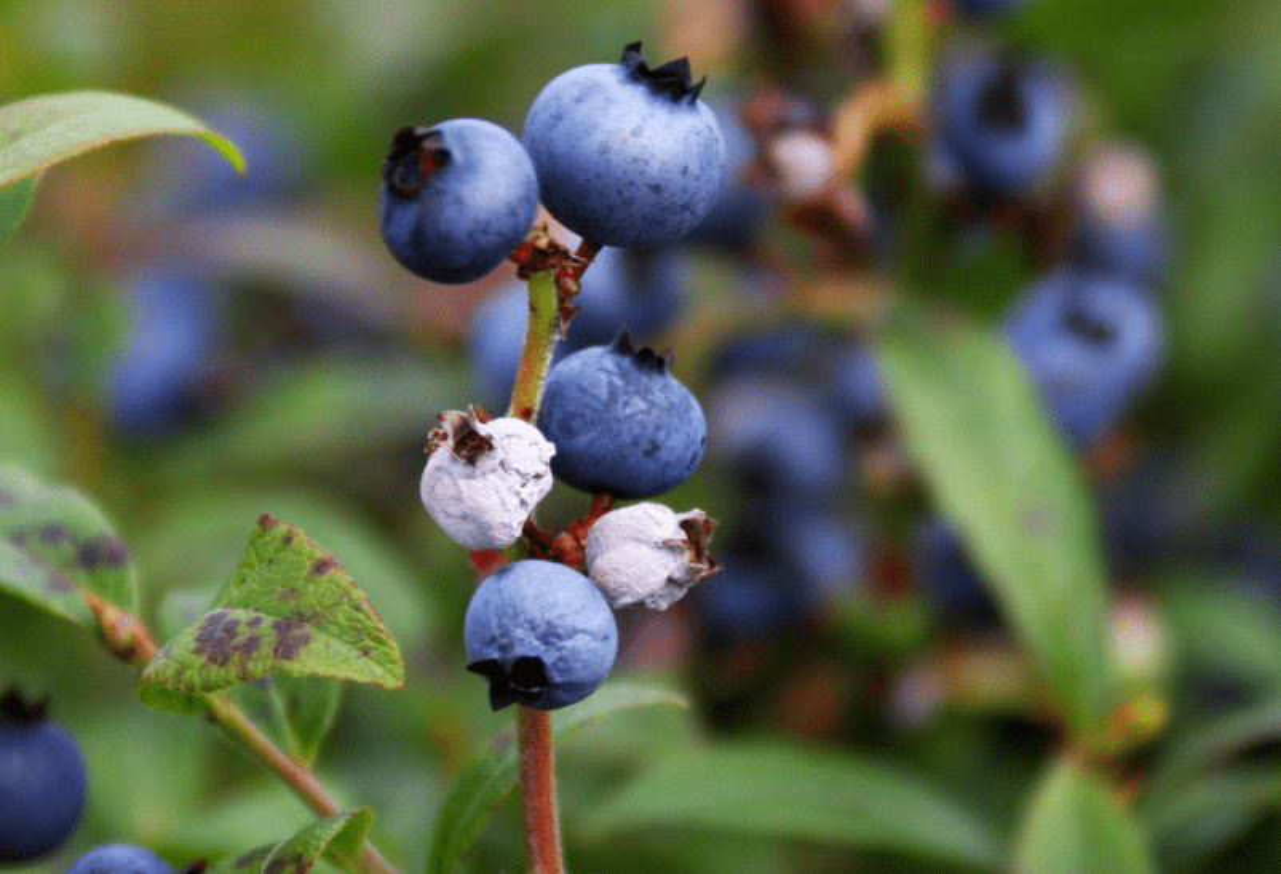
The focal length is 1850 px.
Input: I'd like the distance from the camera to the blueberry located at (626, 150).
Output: 8.8 cm
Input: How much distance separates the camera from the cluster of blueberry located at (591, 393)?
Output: 9.0 cm
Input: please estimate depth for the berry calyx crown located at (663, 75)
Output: 8.9 cm
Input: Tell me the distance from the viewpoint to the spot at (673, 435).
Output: 9.2 cm
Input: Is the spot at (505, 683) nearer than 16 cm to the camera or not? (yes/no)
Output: yes
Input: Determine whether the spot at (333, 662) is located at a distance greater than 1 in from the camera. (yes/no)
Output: yes
